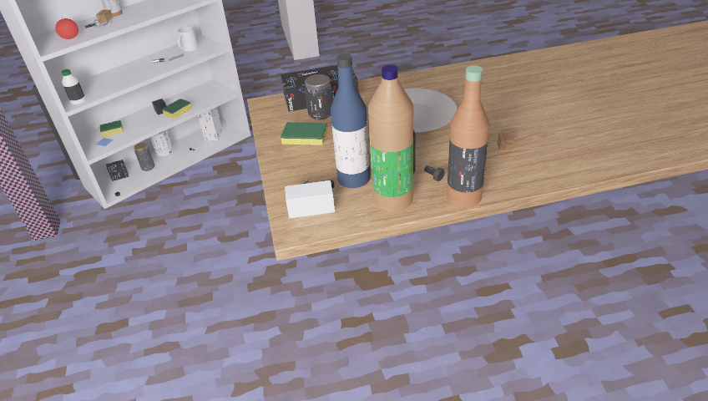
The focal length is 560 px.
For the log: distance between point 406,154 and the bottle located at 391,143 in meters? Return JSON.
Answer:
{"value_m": 0.04}
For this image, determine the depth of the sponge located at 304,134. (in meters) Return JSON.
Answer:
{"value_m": 1.41}
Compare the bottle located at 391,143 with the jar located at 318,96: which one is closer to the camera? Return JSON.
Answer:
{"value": "bottle"}
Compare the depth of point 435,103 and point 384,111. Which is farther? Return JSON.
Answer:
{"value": "point 435,103"}
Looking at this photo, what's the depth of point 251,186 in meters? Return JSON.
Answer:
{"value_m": 2.41}
